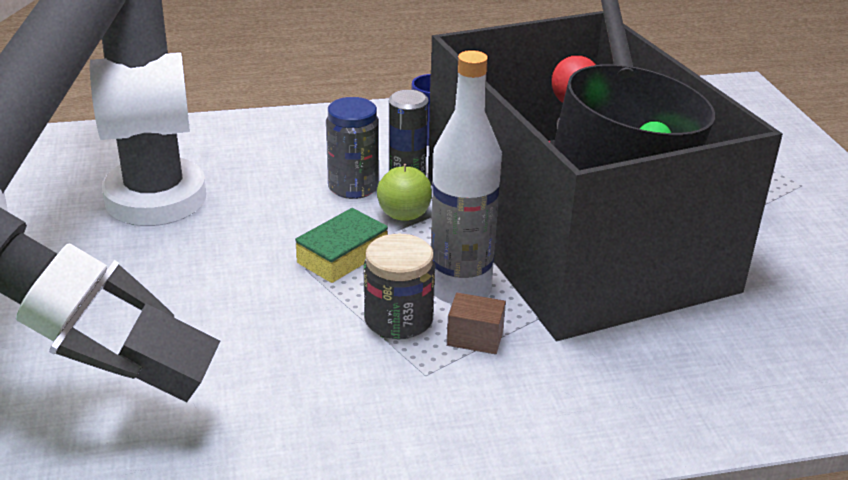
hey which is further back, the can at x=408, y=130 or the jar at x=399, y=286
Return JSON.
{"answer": "can"}

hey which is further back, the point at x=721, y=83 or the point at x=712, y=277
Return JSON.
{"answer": "point at x=721, y=83"}

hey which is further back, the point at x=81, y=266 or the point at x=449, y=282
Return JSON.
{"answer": "point at x=449, y=282"}

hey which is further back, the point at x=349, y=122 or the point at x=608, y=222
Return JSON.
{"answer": "point at x=349, y=122"}

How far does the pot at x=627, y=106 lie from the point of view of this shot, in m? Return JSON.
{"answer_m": 1.26}

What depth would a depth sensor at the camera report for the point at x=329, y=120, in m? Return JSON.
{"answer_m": 1.36}

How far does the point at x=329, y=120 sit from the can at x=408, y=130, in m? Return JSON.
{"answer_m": 0.11}

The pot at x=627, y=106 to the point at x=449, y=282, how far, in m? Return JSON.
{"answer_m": 0.31}

